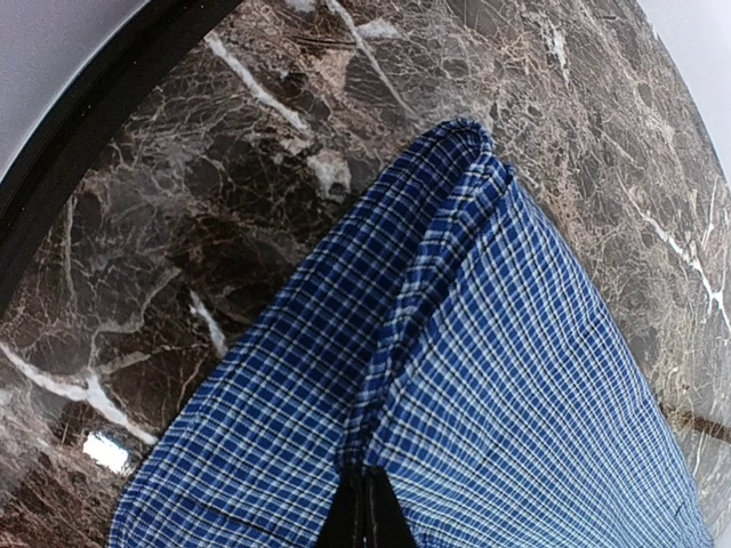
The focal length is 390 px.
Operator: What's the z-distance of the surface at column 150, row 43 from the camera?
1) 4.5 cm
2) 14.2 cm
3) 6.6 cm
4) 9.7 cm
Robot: 4
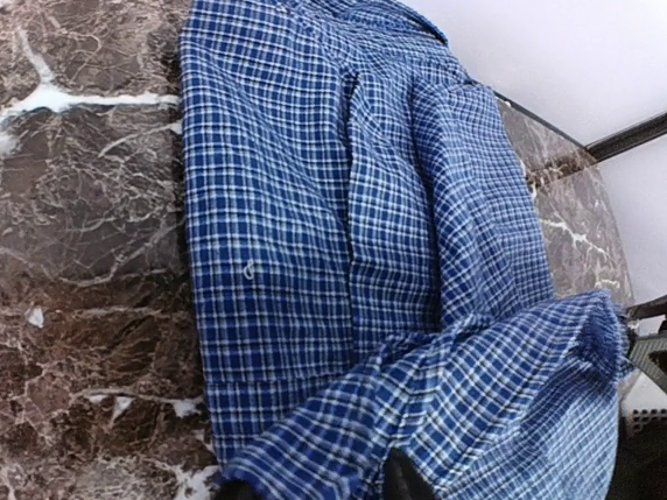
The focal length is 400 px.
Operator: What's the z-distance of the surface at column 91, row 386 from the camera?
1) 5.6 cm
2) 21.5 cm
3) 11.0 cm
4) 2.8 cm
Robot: 3
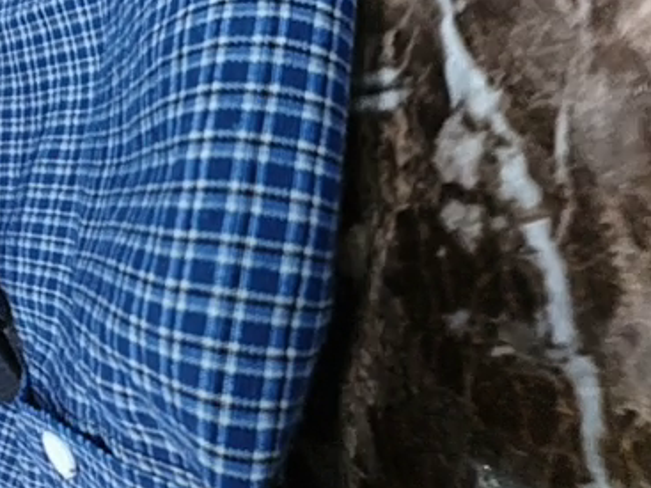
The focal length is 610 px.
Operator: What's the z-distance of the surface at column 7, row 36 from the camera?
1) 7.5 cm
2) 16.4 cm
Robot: 2
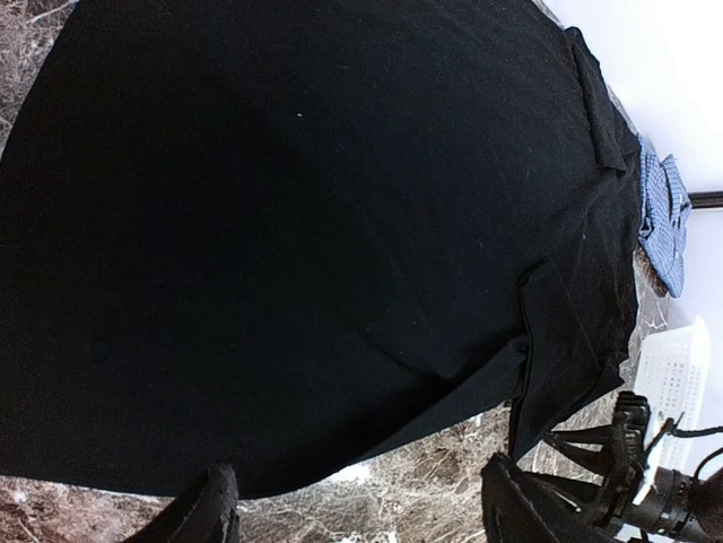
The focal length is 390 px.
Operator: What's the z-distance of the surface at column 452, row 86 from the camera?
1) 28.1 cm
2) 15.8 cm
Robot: 1
